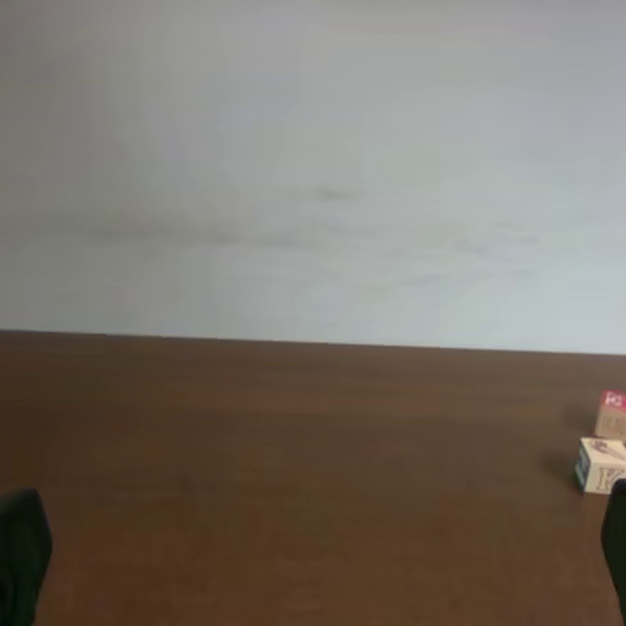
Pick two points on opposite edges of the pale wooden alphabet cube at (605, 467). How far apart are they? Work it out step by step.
Actual size ~ 3.8 cm
Edge pixels: (605, 440), (605, 492)
Size in pixels = 492 - 440 = 52 px
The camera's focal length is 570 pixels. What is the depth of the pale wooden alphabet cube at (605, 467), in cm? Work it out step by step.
Depth = focal length * actual size / size in pixels = 570 * 3.8 / 52 = 41.7 cm
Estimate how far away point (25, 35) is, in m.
0.563
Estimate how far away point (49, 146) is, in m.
0.600
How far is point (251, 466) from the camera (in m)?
0.445
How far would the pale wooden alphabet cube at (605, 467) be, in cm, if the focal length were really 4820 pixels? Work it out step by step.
Depth = focal length * actual size / size in pixels = 4820 * 3.8 / 52 = 352.2 cm
